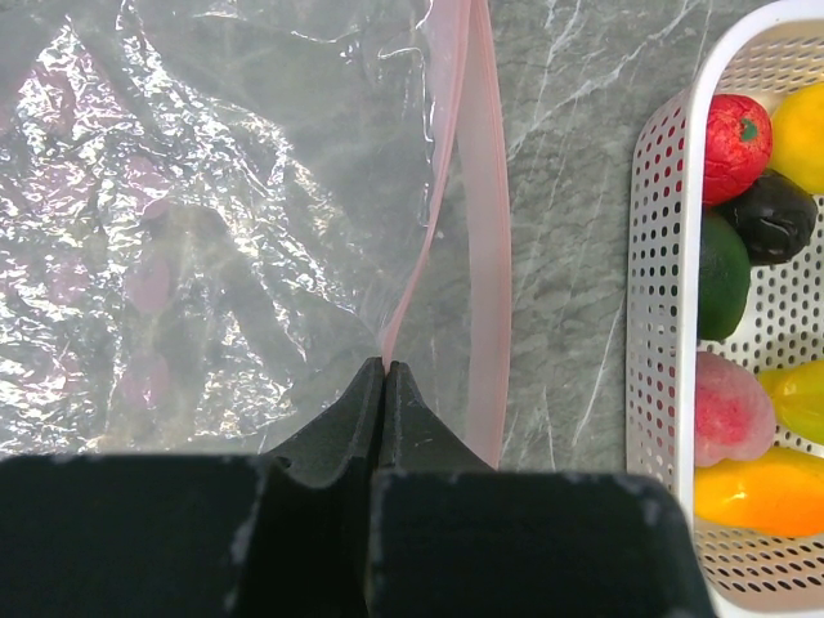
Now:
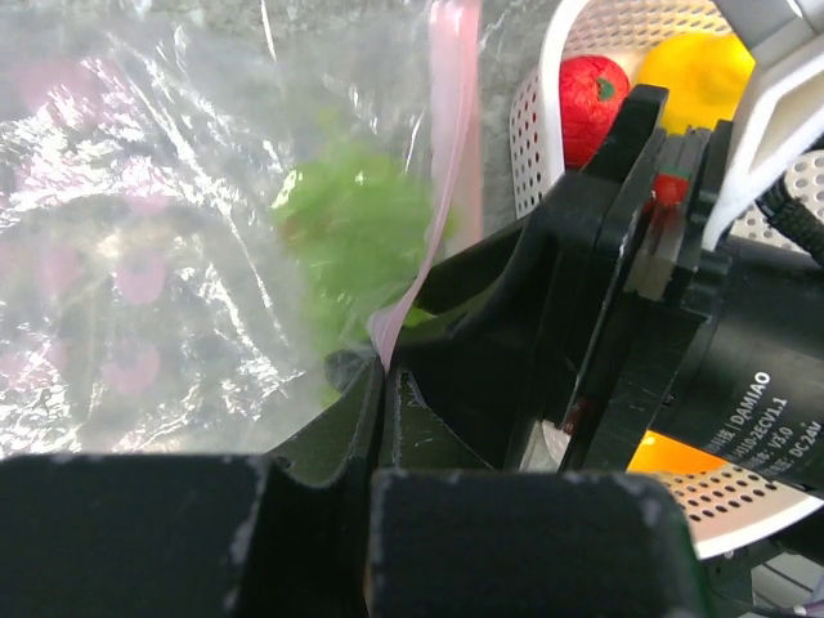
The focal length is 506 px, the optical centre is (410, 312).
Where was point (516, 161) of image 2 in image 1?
[638, 193]
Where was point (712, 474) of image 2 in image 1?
[802, 542]
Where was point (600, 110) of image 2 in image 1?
[740, 150]
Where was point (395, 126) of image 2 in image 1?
[521, 145]
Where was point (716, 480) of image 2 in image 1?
[806, 549]
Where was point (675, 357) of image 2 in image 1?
moved
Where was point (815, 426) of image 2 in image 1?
moved
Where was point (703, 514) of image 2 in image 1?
[793, 583]
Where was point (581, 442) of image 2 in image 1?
moved
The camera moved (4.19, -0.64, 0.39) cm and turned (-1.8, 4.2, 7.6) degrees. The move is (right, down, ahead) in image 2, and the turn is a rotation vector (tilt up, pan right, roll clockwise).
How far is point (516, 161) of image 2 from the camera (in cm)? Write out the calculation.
In image 1: (638, 193)
Lens distortion: small
Without the rotation = (638, 193) rotated by (1.8, -4.2, -7.6) degrees = (578, 154)
Shift in x = 578 - 516 = 62 px
Pixels from centre = 578 - 410 = 168 px
Depth = (focal length × move right - pixels from centre × move ahead) / shift = (506 × 4.19 - 168 × 0.39) / 62 = (2120.14 - 65.52) / 62 = 2054.62 / 62 = 33.1 cm
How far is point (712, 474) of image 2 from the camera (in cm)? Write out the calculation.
In image 1: (802, 542)
Lens distortion: small
Without the rotation = (802, 542) rotated by (1.8, -4.2, -7.6) degrees = (765, 464)
Shift in x = 765 - 712 = 53 px
Pixels from centre = 765 - 410 = 355 px
Depth = (focal length × move right - pixels from centre × move ahead) / shift = (506 × 4.19 - 355 × 0.39) / 53 = (2120.14 - 138.45) / 53 = 1981.69 / 53 = 37.4 cm
